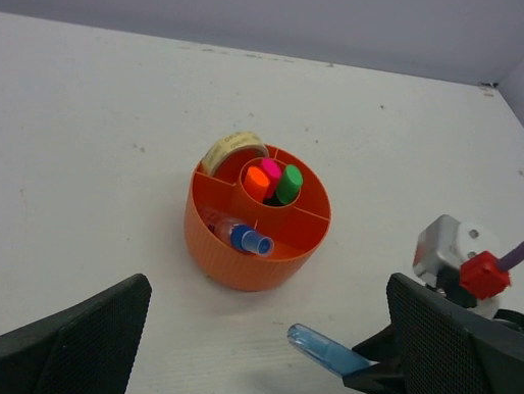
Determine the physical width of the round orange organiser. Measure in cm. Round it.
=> 14 cm
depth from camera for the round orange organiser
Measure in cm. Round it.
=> 43 cm
